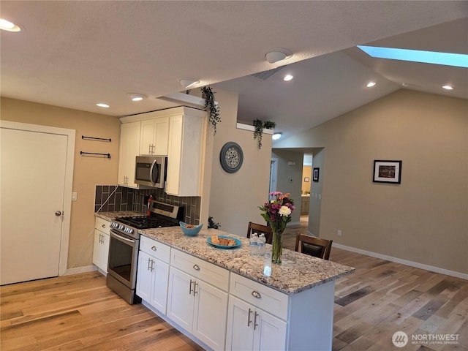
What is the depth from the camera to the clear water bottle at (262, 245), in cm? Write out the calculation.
Edge pixels: (262, 233), (259, 255)
Physical span parallel to the image plane ≈ 19.6 cm
Apparent span = √((262 − 259)² + (255 − 233)²) = 22 px
Focal length ≈ 290 px
Depth = focal length × physical span / apparent span = 290 × 19.6 / 22 = 258.4 cm
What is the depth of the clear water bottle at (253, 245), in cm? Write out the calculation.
Edge pixels: (254, 233), (252, 255)
Physical span parallel to the image plane ≈ 19.4 cm
Apparent span = √((254 − 252)² + (255 − 233)²) = 22 px
Depth = focal length × physical span / apparent span = 290 × 19.4 / 22 = 255.7 cm
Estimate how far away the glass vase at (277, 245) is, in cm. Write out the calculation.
Edge pixels: (277, 231), (276, 263)
Physical span parallel to the image plane ≈ 24.9 cm
Apparent span = √((277 − 276)² + (263 − 231)²) = 32 px
Depth = focal length × physical span / apparent span = 290 × 24.9 / 32 = 225.7 cm
